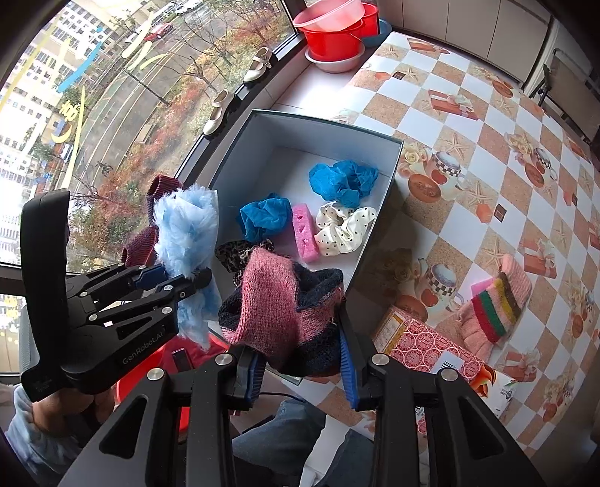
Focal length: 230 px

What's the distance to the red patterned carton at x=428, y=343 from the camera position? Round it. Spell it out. fourteen centimetres
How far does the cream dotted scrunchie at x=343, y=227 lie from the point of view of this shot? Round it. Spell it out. twenty-six centimetres
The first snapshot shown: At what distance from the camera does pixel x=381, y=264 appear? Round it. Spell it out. twenty-nine centimetres
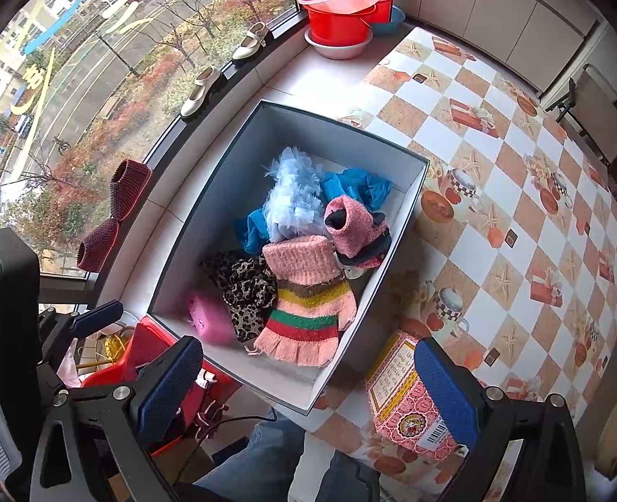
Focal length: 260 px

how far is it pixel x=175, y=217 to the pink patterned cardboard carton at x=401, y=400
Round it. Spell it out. one hundred six centimetres
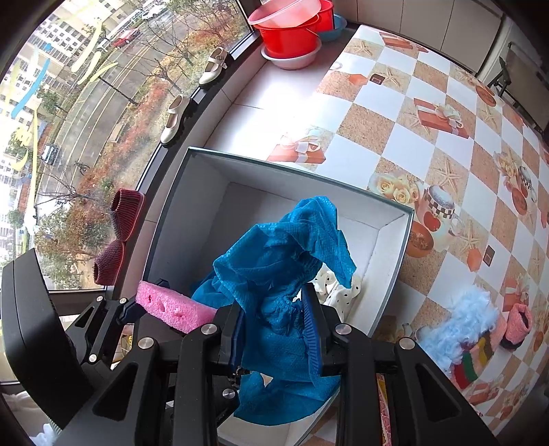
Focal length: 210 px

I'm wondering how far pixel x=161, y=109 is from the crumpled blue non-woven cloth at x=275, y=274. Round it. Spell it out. two hundred thirty centimetres
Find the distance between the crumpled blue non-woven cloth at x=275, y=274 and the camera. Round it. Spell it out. eleven centimetres
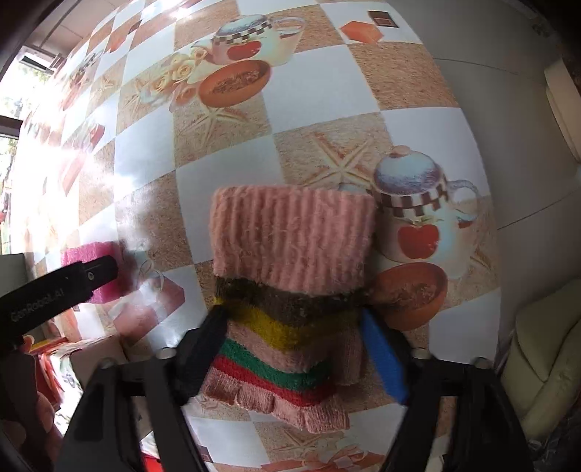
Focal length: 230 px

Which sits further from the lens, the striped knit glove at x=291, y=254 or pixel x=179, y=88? pixel x=179, y=88
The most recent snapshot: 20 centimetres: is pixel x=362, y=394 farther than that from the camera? nope
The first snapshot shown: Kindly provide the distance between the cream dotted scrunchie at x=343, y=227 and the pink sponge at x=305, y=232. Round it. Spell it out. five centimetres
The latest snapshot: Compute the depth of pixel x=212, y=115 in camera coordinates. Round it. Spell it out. fourteen centimetres
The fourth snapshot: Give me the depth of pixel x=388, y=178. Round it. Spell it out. twelve centimetres
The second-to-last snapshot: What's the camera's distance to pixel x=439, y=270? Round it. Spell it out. twenty centimetres
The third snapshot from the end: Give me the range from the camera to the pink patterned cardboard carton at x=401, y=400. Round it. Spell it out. fifteen centimetres
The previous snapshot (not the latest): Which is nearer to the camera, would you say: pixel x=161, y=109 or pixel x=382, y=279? pixel x=382, y=279
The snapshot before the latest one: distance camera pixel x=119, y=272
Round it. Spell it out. seventy-nine centimetres
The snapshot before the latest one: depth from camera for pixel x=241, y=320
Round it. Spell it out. nine centimetres
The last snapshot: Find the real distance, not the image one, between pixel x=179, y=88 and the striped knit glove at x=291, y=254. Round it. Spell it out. sixteen centimetres
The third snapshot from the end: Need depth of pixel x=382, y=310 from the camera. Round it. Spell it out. thirty centimetres
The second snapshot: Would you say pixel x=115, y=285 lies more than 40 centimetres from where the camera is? yep
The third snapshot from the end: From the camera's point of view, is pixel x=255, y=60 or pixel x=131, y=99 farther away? pixel x=131, y=99
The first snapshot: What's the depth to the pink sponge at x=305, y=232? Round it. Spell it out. twenty-eight centimetres
